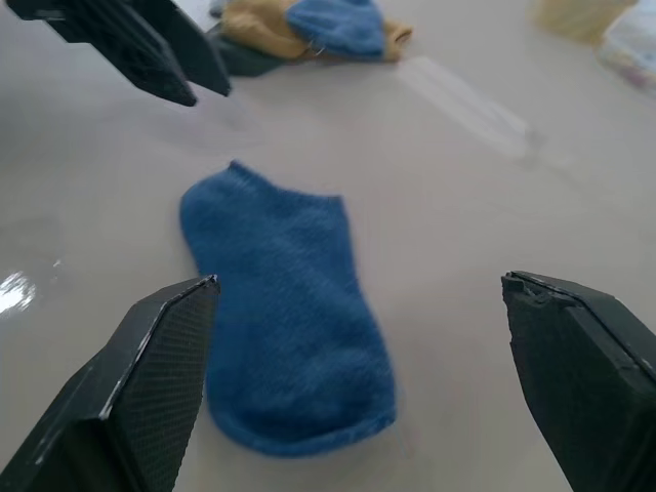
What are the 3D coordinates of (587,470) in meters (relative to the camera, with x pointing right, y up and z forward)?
(0.044, -0.038, 0.067)

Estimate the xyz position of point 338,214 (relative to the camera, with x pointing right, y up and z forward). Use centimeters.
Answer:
(0.9, 1.8, 23.0)

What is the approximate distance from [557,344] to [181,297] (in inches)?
2.86

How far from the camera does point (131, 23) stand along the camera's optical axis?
178 mm

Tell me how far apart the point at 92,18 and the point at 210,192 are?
0.094 meters

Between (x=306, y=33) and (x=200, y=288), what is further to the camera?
(x=306, y=33)

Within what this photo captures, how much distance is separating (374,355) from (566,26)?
53.0 cm

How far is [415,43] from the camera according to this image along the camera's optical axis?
16.61 inches

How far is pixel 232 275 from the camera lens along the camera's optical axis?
0.193 meters

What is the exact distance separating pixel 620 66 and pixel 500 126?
0.794 feet

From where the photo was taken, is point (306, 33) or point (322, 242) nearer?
point (322, 242)

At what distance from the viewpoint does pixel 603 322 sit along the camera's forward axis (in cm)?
6.8

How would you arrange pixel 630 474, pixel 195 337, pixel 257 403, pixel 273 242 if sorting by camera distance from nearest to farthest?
pixel 630 474 → pixel 195 337 → pixel 257 403 → pixel 273 242

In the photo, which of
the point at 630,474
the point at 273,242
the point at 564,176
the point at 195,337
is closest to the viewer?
the point at 630,474

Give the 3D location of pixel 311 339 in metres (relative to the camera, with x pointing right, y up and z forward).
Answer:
(-0.005, -0.039, 0.170)

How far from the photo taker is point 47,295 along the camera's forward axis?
0.609 ft

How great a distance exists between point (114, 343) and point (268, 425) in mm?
97

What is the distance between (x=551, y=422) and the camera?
7.7cm

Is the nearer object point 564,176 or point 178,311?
point 178,311

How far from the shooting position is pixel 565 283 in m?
0.083

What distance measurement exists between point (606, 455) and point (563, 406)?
1.1 centimetres

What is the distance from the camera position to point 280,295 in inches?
7.27

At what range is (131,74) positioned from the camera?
0.210 metres
